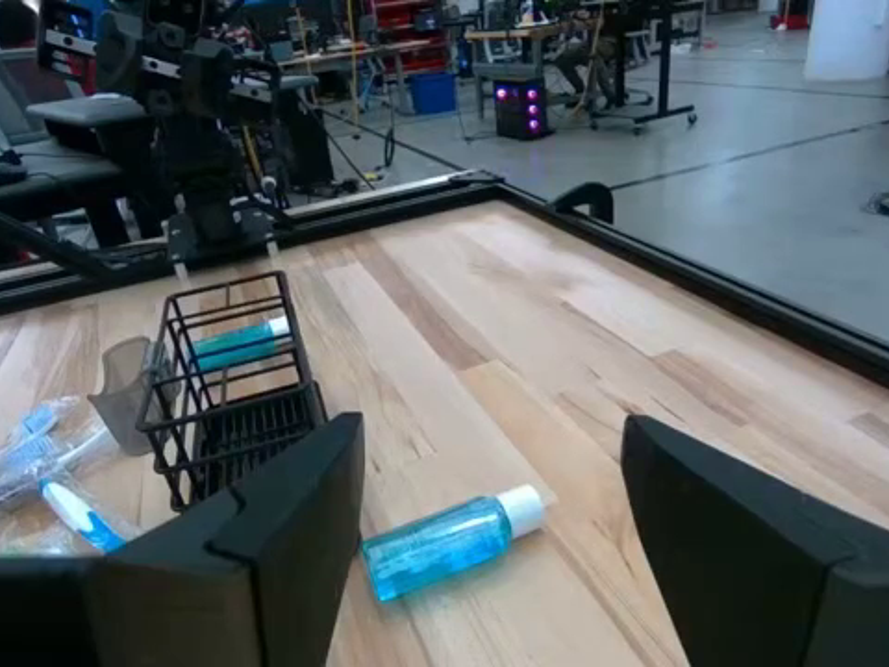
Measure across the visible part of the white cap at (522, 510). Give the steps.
Physical size ~ 2.2 cm
Endpoints: (514, 488), (531, 531)
Apparent size = sqrt((531 - 514)**2 + (531 - 488)**2) = 46 px
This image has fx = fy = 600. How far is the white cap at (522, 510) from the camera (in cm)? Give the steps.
Depth = focal length * physical size / apparent size = 600 * 2.2 / 46 = 28.7 cm
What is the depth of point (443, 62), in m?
5.621
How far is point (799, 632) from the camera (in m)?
0.061
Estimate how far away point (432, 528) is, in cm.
28.7
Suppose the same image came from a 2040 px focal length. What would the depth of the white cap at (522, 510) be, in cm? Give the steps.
Depth = focal length * physical size / apparent size = 2040 * 2.2 / 46 = 97.6 cm
